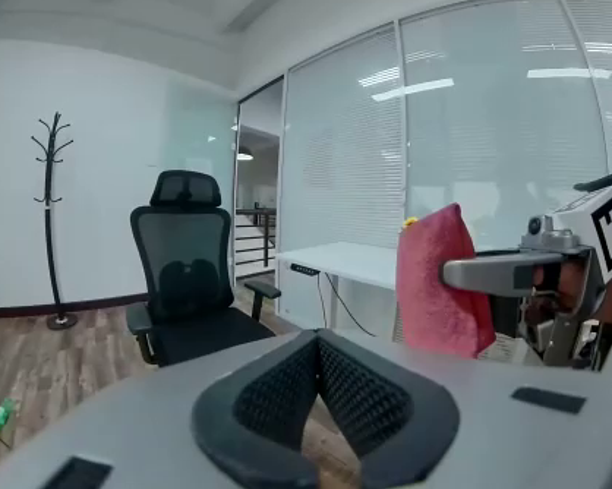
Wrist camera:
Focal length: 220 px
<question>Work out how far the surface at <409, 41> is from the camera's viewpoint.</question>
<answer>102.4 cm</answer>
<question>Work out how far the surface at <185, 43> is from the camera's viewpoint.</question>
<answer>180.9 cm</answer>
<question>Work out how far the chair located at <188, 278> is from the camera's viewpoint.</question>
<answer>109.8 cm</answer>
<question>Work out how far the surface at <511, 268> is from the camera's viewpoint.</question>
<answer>13.6 cm</answer>
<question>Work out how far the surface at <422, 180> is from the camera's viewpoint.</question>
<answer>116.6 cm</answer>
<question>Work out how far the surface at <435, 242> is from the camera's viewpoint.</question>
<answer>18.1 cm</answer>
